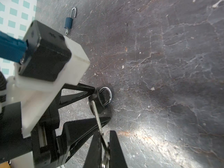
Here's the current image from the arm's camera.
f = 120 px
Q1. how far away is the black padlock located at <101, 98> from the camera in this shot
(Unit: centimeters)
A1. About 19.2 cm

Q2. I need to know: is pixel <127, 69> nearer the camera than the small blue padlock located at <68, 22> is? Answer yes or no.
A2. Yes

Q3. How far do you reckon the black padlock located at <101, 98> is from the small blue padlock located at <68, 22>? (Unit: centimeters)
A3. About 21.4 cm

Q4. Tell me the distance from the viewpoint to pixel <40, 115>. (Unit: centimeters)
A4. About 10.7 cm

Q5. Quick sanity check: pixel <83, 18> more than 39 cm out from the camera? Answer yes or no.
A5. No

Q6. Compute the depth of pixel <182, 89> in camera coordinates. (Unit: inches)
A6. About 4.9 in

